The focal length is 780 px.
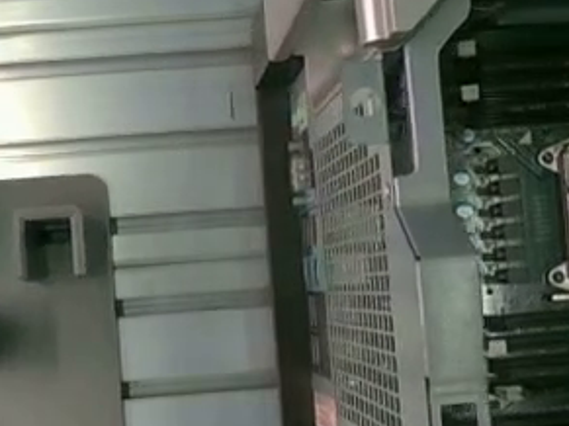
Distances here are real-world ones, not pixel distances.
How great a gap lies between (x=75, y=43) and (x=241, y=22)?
0.270 ft

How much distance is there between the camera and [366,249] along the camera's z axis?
26.4cm

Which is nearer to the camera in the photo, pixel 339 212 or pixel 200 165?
pixel 339 212

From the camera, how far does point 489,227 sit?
378 millimetres

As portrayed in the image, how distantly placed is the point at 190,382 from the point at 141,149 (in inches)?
4.52

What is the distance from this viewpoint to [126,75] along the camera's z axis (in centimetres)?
37.6

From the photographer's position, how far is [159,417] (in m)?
0.362

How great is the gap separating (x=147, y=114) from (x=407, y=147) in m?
0.176

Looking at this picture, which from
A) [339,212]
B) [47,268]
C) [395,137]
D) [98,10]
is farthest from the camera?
[98,10]

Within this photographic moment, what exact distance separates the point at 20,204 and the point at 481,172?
0.217 m

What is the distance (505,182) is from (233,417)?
0.550 feet

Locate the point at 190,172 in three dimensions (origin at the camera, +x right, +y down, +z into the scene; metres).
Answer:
(-0.046, -0.019, 0.376)

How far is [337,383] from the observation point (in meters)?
0.311

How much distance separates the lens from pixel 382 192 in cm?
24.2

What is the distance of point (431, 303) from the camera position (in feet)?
0.701

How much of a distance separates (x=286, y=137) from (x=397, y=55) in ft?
0.436

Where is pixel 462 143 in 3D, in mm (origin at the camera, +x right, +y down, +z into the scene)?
(81, -32, 379)

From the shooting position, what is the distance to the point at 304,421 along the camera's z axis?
356mm

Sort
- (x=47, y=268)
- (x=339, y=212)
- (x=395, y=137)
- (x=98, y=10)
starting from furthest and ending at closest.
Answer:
(x=98, y=10) → (x=47, y=268) → (x=339, y=212) → (x=395, y=137)

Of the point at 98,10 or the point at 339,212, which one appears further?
the point at 98,10

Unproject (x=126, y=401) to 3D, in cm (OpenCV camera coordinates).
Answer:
(-7.5, 9.0, 36.0)

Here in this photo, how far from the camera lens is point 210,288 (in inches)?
14.66
